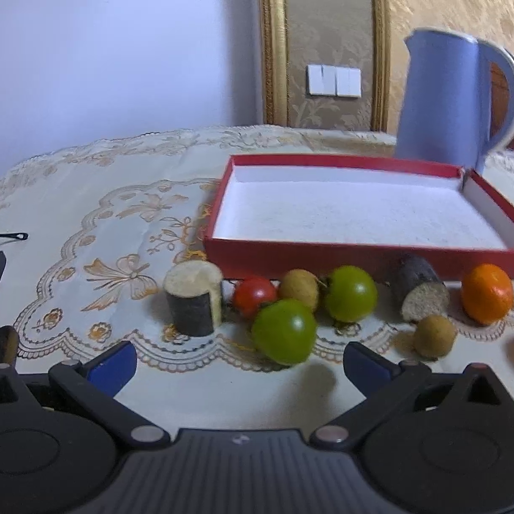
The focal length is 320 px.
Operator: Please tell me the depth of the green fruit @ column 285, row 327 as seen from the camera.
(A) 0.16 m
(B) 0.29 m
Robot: (A)
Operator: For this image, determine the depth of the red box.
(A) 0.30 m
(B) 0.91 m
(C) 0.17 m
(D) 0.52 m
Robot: (A)
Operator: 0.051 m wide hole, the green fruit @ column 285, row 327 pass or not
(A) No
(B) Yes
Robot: (B)
